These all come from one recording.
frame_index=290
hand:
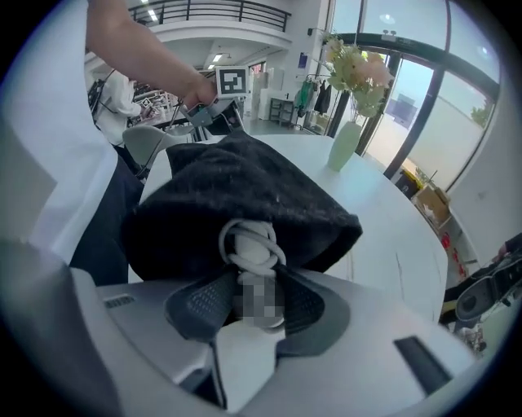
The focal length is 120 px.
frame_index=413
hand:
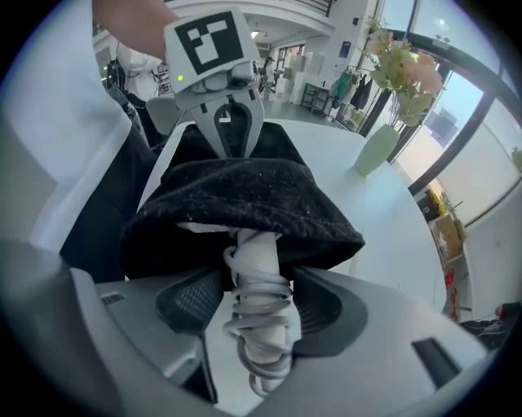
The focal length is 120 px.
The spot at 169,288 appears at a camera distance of 0.044 m.
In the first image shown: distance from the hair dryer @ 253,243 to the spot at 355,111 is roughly 0.344 m
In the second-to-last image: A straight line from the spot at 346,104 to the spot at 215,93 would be 3.220 m long.
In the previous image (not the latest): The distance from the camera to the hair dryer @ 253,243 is 0.100 m.
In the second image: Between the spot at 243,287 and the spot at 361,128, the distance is 3.508 m.
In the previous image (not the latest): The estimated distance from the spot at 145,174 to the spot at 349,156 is 1.346 m.
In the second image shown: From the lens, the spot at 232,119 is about 0.173 m away.
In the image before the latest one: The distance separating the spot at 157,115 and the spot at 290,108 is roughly 3.315 m.
